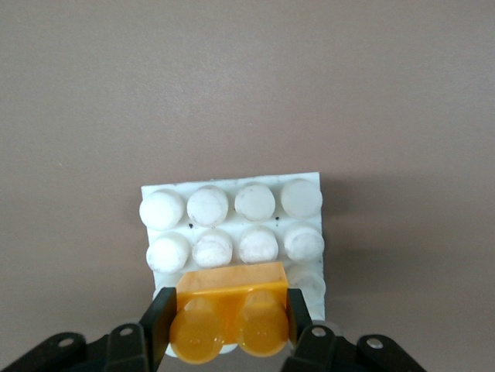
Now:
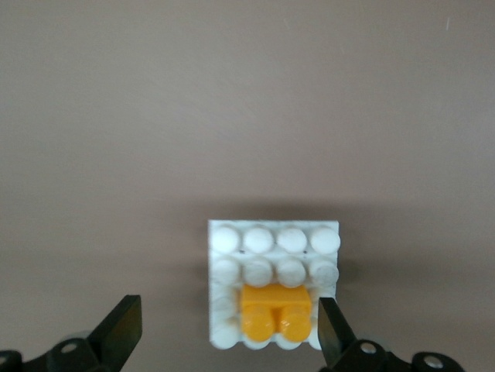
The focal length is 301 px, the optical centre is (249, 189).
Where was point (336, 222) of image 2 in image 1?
[317, 174]
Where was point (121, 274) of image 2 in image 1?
[34, 271]
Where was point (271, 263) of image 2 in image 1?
[230, 237]
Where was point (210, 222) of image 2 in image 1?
[143, 188]
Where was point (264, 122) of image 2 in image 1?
[201, 40]
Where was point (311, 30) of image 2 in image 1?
out of view
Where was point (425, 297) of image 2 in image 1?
[442, 264]
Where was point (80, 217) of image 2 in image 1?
out of view
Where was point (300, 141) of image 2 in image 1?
[255, 63]
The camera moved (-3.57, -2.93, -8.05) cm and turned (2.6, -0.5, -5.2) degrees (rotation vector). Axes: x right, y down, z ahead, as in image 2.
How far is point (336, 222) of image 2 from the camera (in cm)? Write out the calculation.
Match in image 1: (317, 174)
Lens distortion: small
Without the rotation = (317, 174) rotated by (-2.6, 0.5, 5.2) degrees = (320, 194)
Disparity in y = 194 − 222 = -28 px
Pixels from centre = 194 − 189 = 5 px
Depth = (focal length × move down − pixels from centre × move ahead) ÷ disparity = (301 × (-2.93) − 5 × (-8.05)) ÷ (-28) = (-881.93 − (-40.25)) ÷ (-28) = -841.68 ÷ (-28) = 30.1 cm
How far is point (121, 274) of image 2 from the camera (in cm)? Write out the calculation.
Match in image 1: (34, 271)
Lens distortion: small
Without the rotation = (34, 271) rotated by (-2.6, 0.5, 5.2) degrees = (28, 265)
Disparity in x = 28 − 121 = -93 px
Pixels from centre = 28 − 249 = -221 px
Depth = (focal length × move right − pixels from centre × move ahead) ÷ disparity = (301 × (-3.57) − (-221) × (-8.05)) ÷ (-93) = (-1074.57 − 1779.05) ÷ (-93) = -2853.62 ÷ (-93) = 30.7 cm
